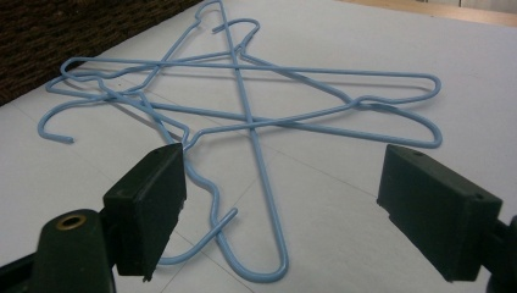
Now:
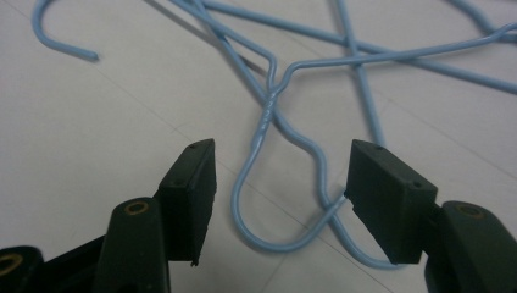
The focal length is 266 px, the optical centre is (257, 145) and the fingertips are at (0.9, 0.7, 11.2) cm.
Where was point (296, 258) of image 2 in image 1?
[185, 275]
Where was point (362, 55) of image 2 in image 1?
[255, 123]
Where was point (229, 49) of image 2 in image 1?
[162, 128]
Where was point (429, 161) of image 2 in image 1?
[307, 191]
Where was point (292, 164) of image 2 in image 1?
[195, 201]
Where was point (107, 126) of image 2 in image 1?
[64, 183]
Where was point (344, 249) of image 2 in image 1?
[228, 265]
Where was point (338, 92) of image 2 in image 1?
[239, 149]
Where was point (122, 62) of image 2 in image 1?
[89, 142]
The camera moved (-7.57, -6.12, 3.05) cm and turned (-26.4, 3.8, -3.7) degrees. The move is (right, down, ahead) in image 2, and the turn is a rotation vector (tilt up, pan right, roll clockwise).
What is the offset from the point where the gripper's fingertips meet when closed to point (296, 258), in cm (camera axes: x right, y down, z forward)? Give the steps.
Same point in image 1: (185, 275)
Lens distortion: small
With the camera's turn undone = (185, 275) rotated by (26.4, -3.8, 3.7) degrees = (170, 140)
Parallax in x = 170 - 296 = -126 px
Pixels from centre = 170 - 257 = -87 px
Depth = (focal length × move right - pixels from centre × move ahead) / parallax = (266 × (-7.57) - (-87) × 3.05) / (-126) = (-2013.62 - (-265.35)) / (-126) = -1748.27 / (-126) = 13.9 cm
Right of the camera = (x - centre x) × depth / focal length = (296 - 257) × 13.9 / 266 = 2.0 cm
Down from the camera = (y - centre y) × depth / focal length = (258 - 145) × 13.9 / 266 = 5.9 cm
Offset = (right, down, depth) - fingertips = (2.0, 5.9, 13.9) - (0.9, 0.7, 11.2) = (1.1, 5.2, 2.7) cm
Between the fingers? no
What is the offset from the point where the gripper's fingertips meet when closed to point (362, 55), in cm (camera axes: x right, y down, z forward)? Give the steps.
Same point in image 1: (255, 123)
Lens distortion: small
With the camera's turn undone = (255, 123) rotated by (26.4, -3.8, 3.7) degrees = (241, -17)
Parallax in x = 241 - 362 = -121 px
Pixels from centre = 241 - 257 = -16 px
Depth = (focal length × move right - pixels from centre × move ahead) / parallax = (266 × (-7.57) - (-16) × 3.05) / (-121) = (-2013.62 - (-48.8)) / (-121) = -1964.82 / (-121) = 16.2 cm
Right of the camera = (x - centre x) × depth / focal length = (362 - 257) × 16.2 / 266 = 6.4 cm
Down from the camera = (y - centre y) × depth / focal length = (55 - 145) × 16.2 / 266 = -5.5 cm
Offset = (right, down, depth) - fingertips = (6.4, -5.5, 16.2) - (0.9, 0.7, 11.2) = (5.5, -6.2, 5.0) cm
Between the fingers? no
